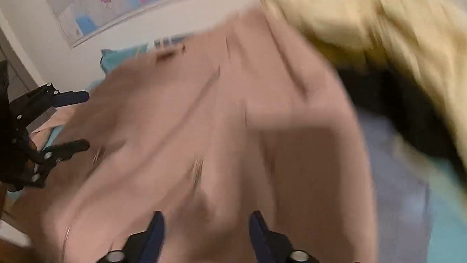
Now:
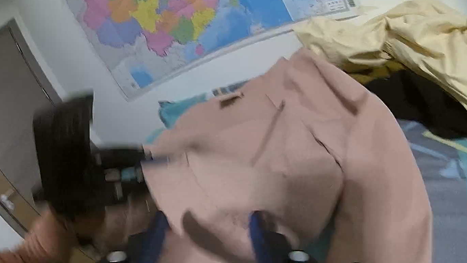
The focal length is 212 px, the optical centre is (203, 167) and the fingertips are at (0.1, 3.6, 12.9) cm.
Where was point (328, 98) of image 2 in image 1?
[274, 66]
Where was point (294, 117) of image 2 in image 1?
[229, 85]
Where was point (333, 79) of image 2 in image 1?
[285, 44]
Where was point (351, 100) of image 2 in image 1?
[301, 73]
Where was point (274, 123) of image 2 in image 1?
[206, 90]
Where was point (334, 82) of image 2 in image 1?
[286, 48]
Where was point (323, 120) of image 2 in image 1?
[260, 92]
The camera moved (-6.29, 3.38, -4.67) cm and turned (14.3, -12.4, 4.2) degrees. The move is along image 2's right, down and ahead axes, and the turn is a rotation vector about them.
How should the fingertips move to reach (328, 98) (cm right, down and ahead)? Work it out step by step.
Same point in image 1: (274, 66)
Lens distortion: too large to triangulate
Estimated depth ~ 25.0 cm
Right of the camera ~ 17.6 cm
Down from the camera ~ -9.7 cm
Offset = (right, down, depth) - fingertips = (17.6, -9.7, 25.0) - (0.1, 3.6, 12.9) = (17.5, -13.3, 12.1) cm
Between the fingers? no
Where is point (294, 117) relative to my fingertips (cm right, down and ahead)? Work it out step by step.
Same point in image 1: (229, 85)
Lens distortion: too large to triangulate
Estimated depth ~ 28.9 cm
Right of the camera ~ 13.6 cm
Down from the camera ~ -7.4 cm
Offset = (right, down, depth) - fingertips = (13.6, -7.4, 28.9) - (0.1, 3.6, 12.9) = (13.5, -11.0, 16.0) cm
Between the fingers? no
